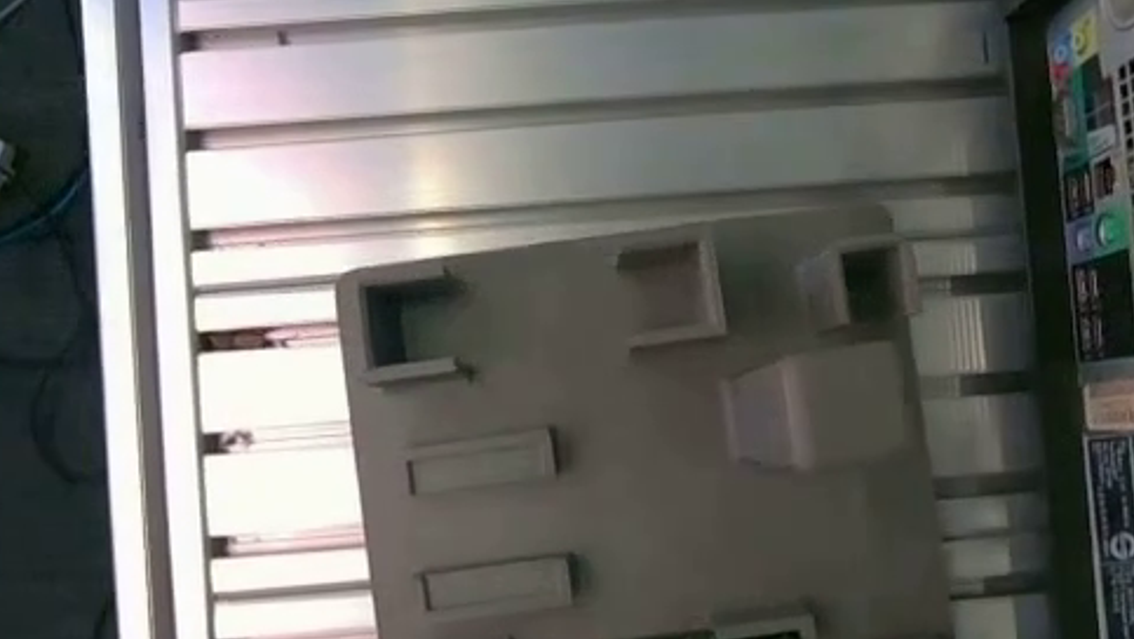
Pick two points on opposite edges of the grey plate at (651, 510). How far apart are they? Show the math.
Actual span ≈ 21.6 cm
Edge pixels: (367, 554), (930, 474)
Apparent span = √((930 - 367)² + (554 - 474)²) = 569 px
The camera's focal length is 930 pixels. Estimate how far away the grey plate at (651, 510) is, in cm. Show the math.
Depth = focal length × actual span / apparent span = 930 × 21.6 / 569 = 35.3 cm
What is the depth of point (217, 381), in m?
0.36
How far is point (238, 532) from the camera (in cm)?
35.6
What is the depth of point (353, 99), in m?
0.36
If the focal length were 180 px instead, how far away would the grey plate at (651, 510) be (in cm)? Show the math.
Depth = focal length × actual span / apparent span = 180 × 21.6 / 569 = 6.8 cm
